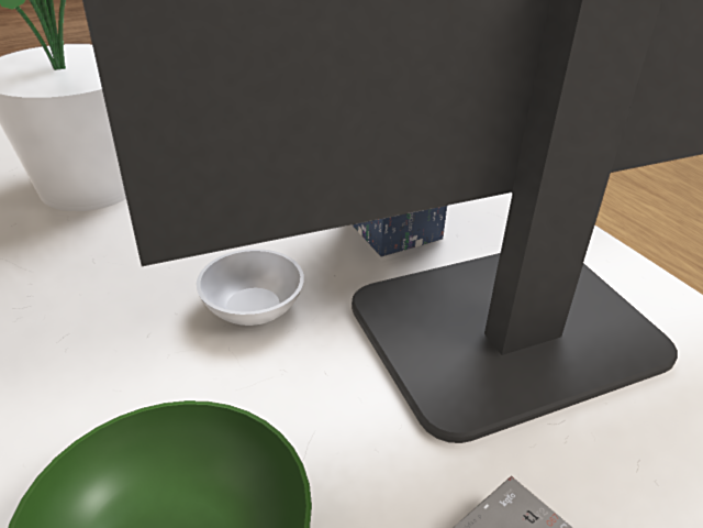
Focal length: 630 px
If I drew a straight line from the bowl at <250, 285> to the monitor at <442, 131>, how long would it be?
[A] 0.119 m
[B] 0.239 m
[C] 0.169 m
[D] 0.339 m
[B] 0.239 m
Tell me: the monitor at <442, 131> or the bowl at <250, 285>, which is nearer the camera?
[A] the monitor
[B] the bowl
[A] the monitor
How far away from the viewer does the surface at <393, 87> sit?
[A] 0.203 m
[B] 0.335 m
[B] 0.335 m
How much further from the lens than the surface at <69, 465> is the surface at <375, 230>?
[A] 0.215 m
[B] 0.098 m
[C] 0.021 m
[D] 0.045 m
[A] 0.215 m
